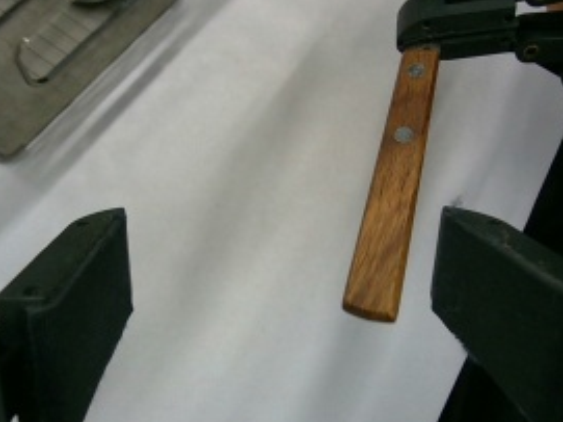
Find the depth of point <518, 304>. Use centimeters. That's 7.8 cm.
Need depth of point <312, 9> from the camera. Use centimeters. Around 28.9 cm.
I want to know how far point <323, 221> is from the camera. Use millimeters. 240 mm.
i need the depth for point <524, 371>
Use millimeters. 77 mm from the camera.
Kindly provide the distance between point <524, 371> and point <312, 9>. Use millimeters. ~264 mm
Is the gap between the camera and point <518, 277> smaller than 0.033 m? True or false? false
